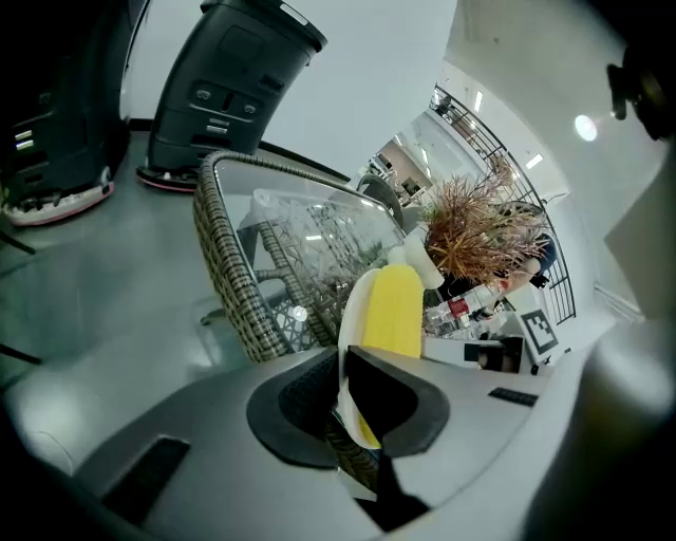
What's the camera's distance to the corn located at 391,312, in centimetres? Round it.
Roughly 12 centimeters

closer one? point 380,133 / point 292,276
Point 292,276

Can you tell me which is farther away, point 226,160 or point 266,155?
Point 266,155

